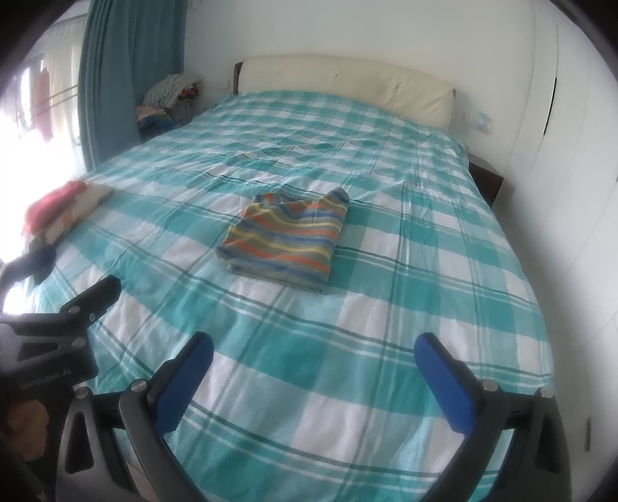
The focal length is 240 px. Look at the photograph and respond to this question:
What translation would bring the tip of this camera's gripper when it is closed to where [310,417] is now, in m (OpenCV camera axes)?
(-0.006, 0.134, 0.105)

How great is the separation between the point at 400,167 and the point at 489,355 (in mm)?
724

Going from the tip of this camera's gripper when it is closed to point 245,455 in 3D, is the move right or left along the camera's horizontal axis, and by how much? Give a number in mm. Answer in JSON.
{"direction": "left", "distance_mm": 77}

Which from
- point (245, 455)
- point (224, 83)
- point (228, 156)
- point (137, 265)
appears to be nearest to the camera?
point (245, 455)

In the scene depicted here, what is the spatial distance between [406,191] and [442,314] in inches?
16.17

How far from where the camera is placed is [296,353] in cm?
29.0

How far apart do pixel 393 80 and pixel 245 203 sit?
1387mm

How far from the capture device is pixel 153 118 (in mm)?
1336

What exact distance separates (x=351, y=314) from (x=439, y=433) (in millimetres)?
213

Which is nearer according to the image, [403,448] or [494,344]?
[403,448]

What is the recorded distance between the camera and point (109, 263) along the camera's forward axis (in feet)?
1.17

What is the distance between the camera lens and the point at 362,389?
26.0cm

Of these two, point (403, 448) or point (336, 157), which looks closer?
point (403, 448)

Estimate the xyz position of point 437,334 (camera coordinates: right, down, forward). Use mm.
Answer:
(189, 102, 322)

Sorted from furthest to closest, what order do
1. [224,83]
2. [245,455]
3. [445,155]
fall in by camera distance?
[224,83] > [445,155] > [245,455]

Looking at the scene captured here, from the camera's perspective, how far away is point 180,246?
40.9cm

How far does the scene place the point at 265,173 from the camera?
0.65 metres

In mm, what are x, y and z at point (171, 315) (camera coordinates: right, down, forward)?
(-214, 71, 306)

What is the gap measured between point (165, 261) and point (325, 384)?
0.34m

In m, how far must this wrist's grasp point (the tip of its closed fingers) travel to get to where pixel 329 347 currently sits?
0.18

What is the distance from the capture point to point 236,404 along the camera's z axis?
235 mm

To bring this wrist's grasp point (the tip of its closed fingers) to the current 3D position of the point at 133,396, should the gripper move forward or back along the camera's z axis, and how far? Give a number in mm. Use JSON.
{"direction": "back", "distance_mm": 73}

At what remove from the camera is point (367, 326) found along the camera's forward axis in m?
0.33

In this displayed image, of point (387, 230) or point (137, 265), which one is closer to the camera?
point (137, 265)

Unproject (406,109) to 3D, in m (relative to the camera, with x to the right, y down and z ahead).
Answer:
(0.594, -1.027, 1.215)

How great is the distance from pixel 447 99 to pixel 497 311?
149.5 cm

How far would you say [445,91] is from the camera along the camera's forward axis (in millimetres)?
1067
